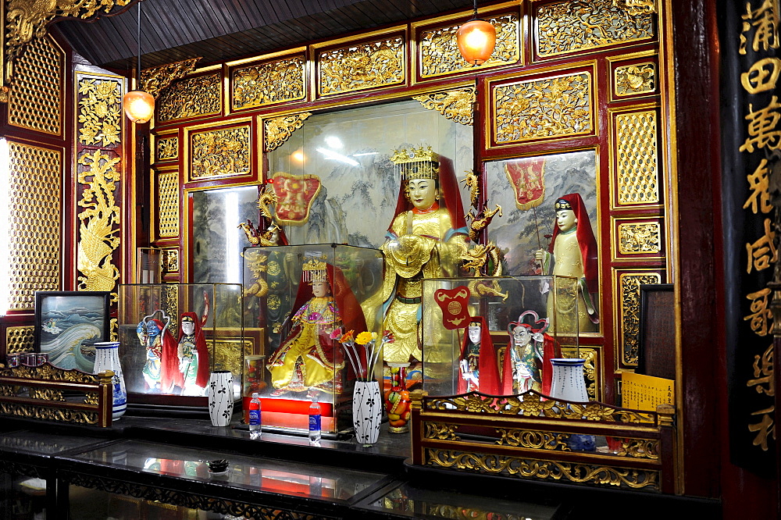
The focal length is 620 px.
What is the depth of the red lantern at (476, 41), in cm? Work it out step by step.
Edges: (476, 19), (476, 65)
Physical size ≈ 27.1 cm
Size in the image = 65 − 19 = 46 px
Distance = focal length × physical size ÷ size in the image = 620 × 27.1 ÷ 46 = 365.3 cm
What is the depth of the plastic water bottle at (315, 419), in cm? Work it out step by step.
Edges: (315, 398), (314, 445)
Physical size ≈ 26.2 cm
Size in the image = √((315 − 314)² + (445 − 398)²) = 47 px
Distance = focal length × physical size ÷ size in the image = 620 × 26.2 ÷ 47 = 345.6 cm
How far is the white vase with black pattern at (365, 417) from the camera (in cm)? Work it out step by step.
Edges: (367, 381), (367, 445)
Physical size ≈ 36.0 cm
Size in the image = 445 − 381 = 64 px
Distance = focal length × physical size ÷ size in the image = 620 × 36.0 ÷ 64 = 348.8 cm
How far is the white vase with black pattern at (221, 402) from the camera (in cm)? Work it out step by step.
Edges: (220, 371), (220, 426)
Physical size ≈ 35.1 cm
Size in the image = 426 − 371 = 55 px
Distance = focal length × physical size ÷ size in the image = 620 × 35.1 ÷ 55 = 395.7 cm
